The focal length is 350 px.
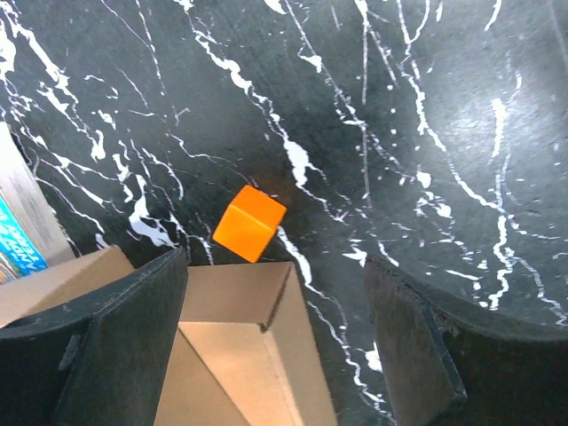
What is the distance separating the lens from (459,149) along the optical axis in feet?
0.563

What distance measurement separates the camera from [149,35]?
0.186 m

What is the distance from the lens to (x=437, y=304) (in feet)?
0.286

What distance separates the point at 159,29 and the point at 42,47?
0.083 metres

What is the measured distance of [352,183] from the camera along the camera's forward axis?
0.196 m

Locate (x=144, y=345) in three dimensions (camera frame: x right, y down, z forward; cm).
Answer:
(-4.0, 3.9, 10.3)

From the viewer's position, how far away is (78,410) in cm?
7.2

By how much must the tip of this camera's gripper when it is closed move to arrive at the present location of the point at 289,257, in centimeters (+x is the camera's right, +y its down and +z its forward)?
(1.0, 0.9, 8.4)

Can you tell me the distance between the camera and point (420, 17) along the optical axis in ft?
0.492

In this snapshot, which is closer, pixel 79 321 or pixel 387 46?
pixel 79 321

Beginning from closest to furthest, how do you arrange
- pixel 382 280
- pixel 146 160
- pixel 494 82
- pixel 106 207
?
pixel 382 280, pixel 494 82, pixel 146 160, pixel 106 207

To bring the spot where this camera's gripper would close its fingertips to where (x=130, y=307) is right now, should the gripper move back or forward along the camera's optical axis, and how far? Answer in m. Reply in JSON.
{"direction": "back", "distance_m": 0.056}

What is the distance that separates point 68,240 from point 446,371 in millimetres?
298

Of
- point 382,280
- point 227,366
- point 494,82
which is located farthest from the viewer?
point 227,366

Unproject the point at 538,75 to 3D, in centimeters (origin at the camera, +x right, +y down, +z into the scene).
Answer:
(11.3, -6.0, 14.9)

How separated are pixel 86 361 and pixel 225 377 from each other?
155mm

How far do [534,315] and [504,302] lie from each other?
1.9 centimetres

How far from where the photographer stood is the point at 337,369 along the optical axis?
27.4 centimetres

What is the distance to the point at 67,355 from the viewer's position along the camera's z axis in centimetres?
6.6

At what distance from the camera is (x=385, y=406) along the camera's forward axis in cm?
28.1

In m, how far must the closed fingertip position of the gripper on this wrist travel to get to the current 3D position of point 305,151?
0.073

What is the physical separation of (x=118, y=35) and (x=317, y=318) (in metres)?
0.219

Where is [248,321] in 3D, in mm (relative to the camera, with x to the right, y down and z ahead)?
(-16, 57, 185)

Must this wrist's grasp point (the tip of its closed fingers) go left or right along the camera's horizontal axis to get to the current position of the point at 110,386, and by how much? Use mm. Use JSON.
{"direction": "left", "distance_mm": 38}

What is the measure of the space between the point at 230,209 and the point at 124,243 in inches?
4.85

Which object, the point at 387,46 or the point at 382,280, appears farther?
the point at 387,46

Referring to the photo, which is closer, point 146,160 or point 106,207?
point 146,160
